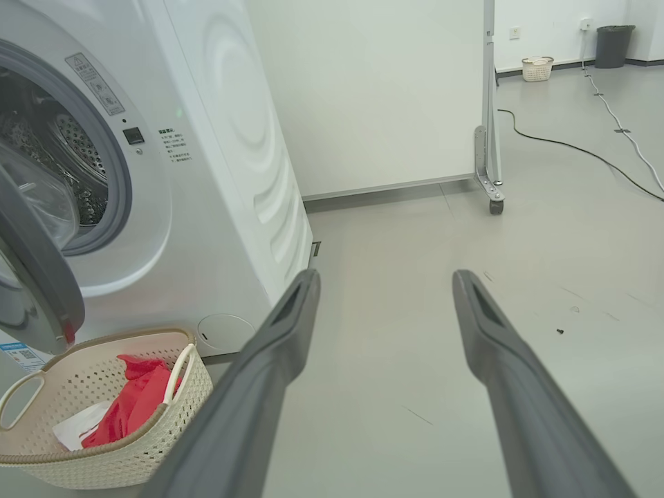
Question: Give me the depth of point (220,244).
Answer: Estimated at 56.6 centimetres.

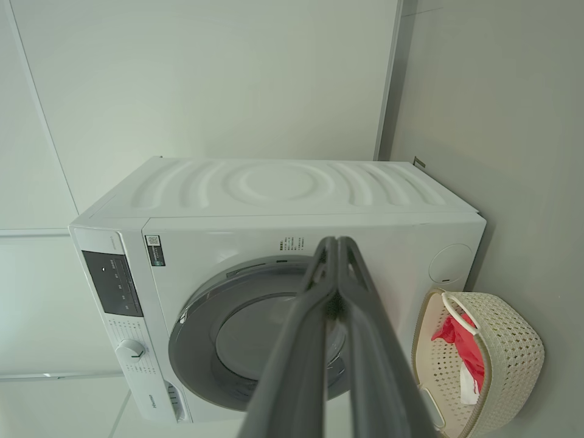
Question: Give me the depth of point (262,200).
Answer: Estimated at 66.5 centimetres.

